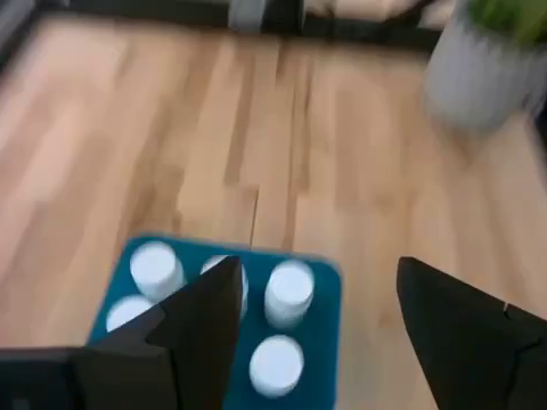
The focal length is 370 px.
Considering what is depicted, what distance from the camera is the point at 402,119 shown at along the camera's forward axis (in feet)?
1.696

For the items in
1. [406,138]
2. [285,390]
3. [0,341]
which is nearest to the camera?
[285,390]

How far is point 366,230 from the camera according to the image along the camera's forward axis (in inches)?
16.65

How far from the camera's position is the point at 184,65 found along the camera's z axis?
0.557 meters

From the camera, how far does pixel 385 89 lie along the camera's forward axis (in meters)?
0.548

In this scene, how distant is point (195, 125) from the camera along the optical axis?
49.8 cm

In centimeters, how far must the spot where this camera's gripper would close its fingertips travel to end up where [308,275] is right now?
18.7

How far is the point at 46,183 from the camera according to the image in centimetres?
44.4

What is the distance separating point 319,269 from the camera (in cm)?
33.3

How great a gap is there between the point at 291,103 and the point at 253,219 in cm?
19.4

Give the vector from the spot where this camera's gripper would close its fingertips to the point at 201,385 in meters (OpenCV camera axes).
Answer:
(-0.028, 0.014, -0.038)

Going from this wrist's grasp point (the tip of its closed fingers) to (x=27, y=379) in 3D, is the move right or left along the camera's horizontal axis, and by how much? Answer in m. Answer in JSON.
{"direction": "left", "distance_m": 0.038}

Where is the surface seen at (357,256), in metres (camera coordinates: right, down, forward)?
(0.093, 0.058, 0.405)

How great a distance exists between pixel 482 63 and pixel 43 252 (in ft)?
1.790

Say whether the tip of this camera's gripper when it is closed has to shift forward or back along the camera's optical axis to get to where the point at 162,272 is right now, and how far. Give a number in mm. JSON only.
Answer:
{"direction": "forward", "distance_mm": 178}

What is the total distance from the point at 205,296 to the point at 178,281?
0.787 feet

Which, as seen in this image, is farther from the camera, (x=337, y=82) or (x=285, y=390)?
(x=337, y=82)

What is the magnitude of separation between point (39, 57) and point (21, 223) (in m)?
0.288

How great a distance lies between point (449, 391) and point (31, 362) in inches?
3.06

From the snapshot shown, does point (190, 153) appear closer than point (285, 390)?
No

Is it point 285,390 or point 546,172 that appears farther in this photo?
point 546,172

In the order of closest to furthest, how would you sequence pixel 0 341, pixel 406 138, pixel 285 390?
pixel 285 390 < pixel 0 341 < pixel 406 138

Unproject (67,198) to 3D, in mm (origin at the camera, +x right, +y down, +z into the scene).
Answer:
(-238, -7, 435)

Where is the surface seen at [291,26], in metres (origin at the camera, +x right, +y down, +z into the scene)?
(0.028, -0.280, 0.578)

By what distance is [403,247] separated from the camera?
0.413m

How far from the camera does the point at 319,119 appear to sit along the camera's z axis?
0.511 m

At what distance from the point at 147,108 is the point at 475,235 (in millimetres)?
452
